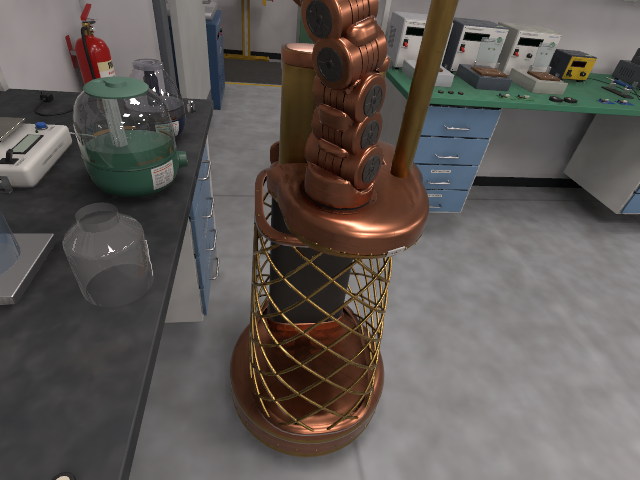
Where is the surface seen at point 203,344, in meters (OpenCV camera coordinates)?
(-0.484, 0.434, 1.564)

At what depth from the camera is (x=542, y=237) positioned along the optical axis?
8.013 feet

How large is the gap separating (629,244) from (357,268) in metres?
1.90

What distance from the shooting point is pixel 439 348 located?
1.67 metres

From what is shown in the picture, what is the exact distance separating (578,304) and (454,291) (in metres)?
0.67

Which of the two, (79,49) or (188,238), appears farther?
(79,49)

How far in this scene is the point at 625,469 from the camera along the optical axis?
1342 mm

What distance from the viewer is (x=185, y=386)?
1.42m

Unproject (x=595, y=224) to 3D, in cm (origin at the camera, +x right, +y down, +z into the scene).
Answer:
(193.0, -10.9, 263.8)

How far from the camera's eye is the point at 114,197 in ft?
2.77

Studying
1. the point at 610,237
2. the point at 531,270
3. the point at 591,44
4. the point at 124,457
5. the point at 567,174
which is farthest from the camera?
the point at 567,174

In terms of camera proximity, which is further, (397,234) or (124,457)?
(397,234)

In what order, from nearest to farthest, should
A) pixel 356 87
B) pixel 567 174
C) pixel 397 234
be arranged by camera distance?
pixel 356 87
pixel 397 234
pixel 567 174

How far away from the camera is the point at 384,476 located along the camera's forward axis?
4.082 ft

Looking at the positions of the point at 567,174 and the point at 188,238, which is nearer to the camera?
the point at 188,238

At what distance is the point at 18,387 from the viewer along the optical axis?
0.49 metres

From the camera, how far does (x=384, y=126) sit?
2.19 meters

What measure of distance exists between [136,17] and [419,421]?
2312mm

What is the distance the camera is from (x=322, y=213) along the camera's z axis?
801 mm

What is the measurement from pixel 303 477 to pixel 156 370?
26.66 inches

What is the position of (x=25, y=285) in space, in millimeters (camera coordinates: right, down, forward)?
(-481, 74, 615)

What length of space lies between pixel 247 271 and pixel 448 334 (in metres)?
1.02

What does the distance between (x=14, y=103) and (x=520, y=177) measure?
120.16 inches
